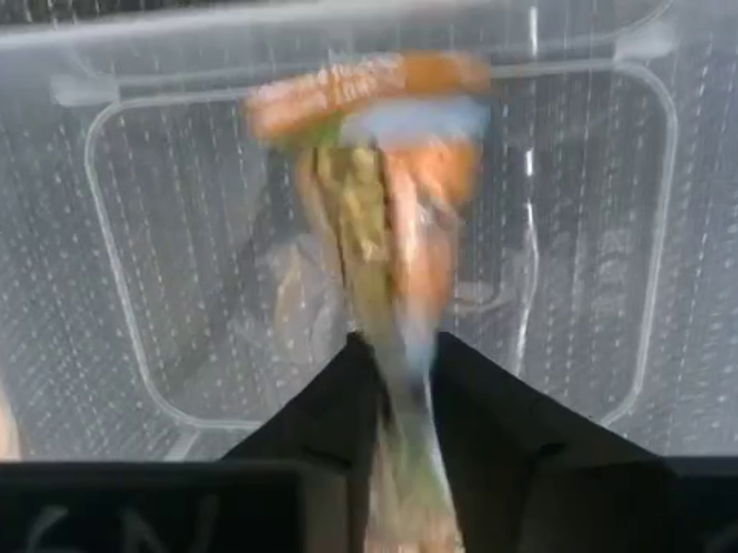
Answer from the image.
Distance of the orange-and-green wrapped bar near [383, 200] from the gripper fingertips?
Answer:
1.4 inches
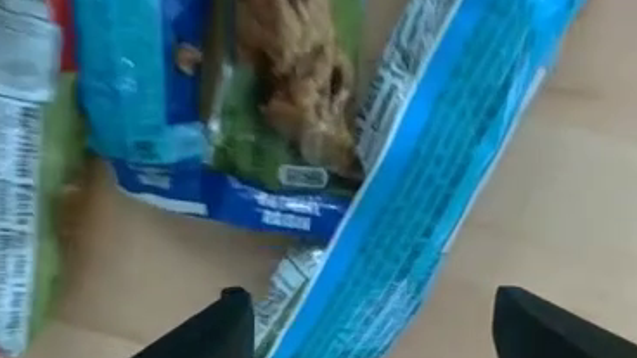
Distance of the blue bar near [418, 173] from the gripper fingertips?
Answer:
1.2 inches
